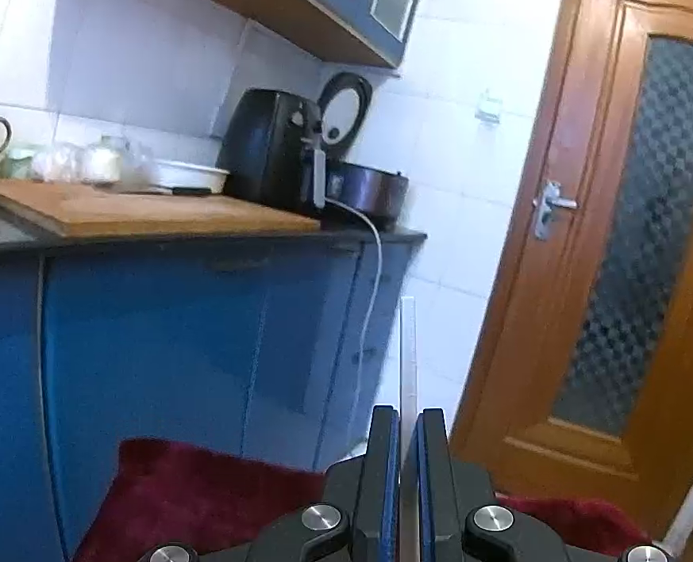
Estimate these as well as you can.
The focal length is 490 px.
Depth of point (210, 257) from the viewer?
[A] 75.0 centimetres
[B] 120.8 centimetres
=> [A] 75.0 centimetres
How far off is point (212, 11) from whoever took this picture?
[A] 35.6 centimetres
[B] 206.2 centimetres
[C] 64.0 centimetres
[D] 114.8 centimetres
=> [D] 114.8 centimetres
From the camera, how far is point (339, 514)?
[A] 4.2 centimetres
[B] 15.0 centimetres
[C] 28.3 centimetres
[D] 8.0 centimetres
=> [D] 8.0 centimetres
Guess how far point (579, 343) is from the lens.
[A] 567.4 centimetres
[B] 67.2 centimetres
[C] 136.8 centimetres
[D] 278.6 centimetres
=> [C] 136.8 centimetres
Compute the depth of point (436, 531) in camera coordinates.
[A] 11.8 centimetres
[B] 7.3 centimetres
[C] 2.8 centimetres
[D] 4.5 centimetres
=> [B] 7.3 centimetres
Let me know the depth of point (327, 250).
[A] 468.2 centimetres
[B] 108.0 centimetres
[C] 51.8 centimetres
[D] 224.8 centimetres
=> [B] 108.0 centimetres
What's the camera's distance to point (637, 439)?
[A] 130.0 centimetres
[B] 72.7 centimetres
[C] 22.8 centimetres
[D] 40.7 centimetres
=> [A] 130.0 centimetres
